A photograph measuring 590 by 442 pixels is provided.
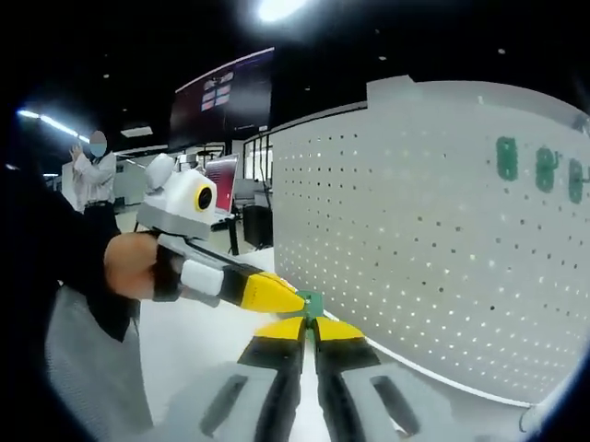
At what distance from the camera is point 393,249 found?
240 mm

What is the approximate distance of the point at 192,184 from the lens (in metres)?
0.152

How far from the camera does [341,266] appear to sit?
0.322 metres

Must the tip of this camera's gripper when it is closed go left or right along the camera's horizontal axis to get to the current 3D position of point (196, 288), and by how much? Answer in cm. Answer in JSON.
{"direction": "left", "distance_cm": 9.1}

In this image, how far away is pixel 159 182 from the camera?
0.457 feet

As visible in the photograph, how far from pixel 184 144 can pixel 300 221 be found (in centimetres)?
70.9

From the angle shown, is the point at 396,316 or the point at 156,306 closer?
the point at 396,316

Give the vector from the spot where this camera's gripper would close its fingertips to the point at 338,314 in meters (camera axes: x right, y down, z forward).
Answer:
(0.052, 0.115, 0.216)

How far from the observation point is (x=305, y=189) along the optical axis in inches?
14.36

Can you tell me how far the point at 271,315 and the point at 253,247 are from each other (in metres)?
2.383

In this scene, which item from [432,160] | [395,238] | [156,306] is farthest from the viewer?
[156,306]

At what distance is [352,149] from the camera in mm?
265

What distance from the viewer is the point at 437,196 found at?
183 millimetres

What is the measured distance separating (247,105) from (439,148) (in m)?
0.623

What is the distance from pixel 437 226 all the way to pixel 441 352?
7.18 inches

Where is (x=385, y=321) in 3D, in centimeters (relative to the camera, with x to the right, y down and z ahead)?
(12.4, 14.9, 26.0)

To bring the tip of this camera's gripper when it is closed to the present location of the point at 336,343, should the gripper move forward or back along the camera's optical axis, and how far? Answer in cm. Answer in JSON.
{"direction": "back", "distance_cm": 5.4}

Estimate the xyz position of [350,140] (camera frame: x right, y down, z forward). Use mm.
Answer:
(66, -127, 264)

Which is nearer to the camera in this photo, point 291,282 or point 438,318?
point 438,318

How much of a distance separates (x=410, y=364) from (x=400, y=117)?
362 millimetres

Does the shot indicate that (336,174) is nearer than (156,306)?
Yes

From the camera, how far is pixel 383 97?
88.39 inches

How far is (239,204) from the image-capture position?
3.943m

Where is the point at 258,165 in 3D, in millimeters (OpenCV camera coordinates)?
(-1360, -1746, 5307)

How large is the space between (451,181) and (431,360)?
0.252 m

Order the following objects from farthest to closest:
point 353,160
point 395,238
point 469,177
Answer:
point 353,160 → point 395,238 → point 469,177

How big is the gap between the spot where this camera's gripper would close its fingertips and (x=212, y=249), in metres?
0.126
